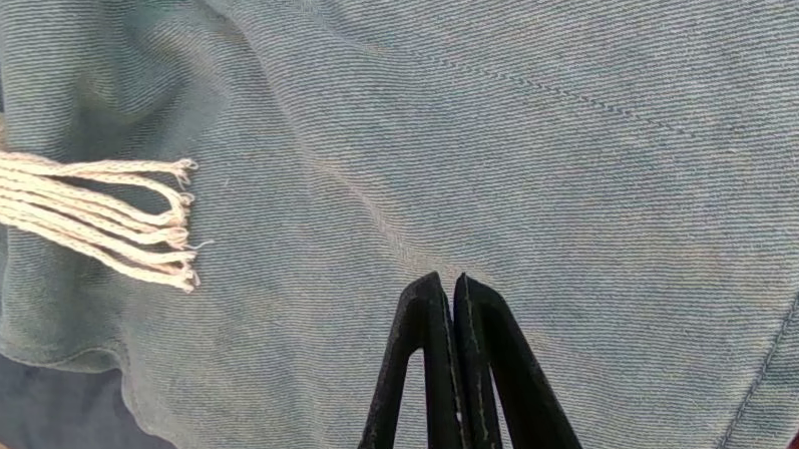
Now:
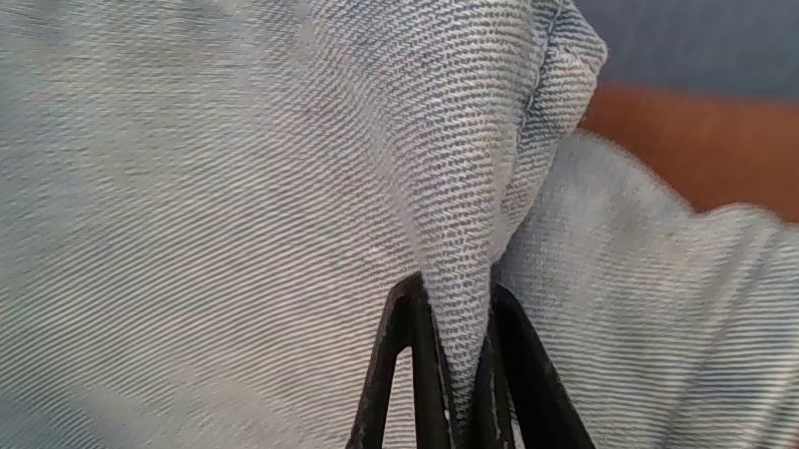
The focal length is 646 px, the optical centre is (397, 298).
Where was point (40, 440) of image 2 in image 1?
[238, 57]
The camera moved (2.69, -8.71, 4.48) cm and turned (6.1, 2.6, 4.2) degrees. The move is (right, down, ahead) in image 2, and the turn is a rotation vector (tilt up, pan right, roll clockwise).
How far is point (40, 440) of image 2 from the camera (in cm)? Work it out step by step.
Match in image 1: (238, 57)
Lens distortion: small
Corrected for the turn = (238, 57) rotated by (-6.1, -2.6, -4.2) degrees = (198, 143)
Parallax in y = 143 - 440 = -297 px
Pixels from centre = 143 - 298 = -155 px
Depth = (focal length · move down - pixels from centre · move ahead) / parallax = (646 · (-8.71) - (-155) · 4.48) / (-297) = (-5626.66 - (-694.4)) / (-297) = -4932.26 / (-297) = 16.6 cm
